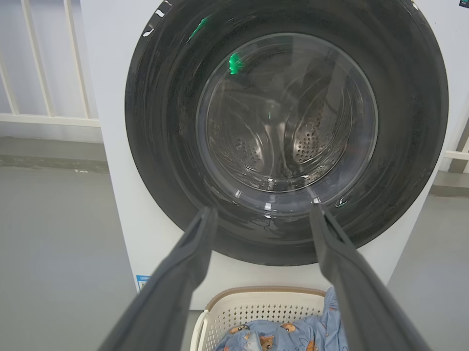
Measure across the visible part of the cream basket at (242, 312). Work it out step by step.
Actual size ≈ 23.6 cm
Edges: (193, 329), (313, 289)
Apparent size = √((313 - 193)² + (329 - 289)²) = 126 px
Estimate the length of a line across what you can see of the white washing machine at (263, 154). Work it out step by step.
Actual size ≈ 50.1 cm
Edges: (107, 154), (441, 154)
Apparent size = 441 - 107 = 334 px
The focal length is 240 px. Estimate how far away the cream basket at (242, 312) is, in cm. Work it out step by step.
Distance = focal length · actual size / apparent size = 240 · 23.6 / 126 = 45.0 cm
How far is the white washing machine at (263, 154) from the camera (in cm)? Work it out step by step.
Distance = focal length · actual size / apparent size = 240 · 50.1 / 334 = 36.0 cm
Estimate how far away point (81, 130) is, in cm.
113.0
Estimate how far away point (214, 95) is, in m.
0.354
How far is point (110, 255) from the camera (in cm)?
68.0
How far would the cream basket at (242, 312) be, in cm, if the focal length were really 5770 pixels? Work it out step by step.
Distance = focal length · actual size / apparent size = 5770 · 23.6 / 126 = 1080.7 cm
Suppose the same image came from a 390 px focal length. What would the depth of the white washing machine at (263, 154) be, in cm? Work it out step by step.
Distance = focal length · actual size / apparent size = 390 · 50.1 / 334 = 58.5 cm
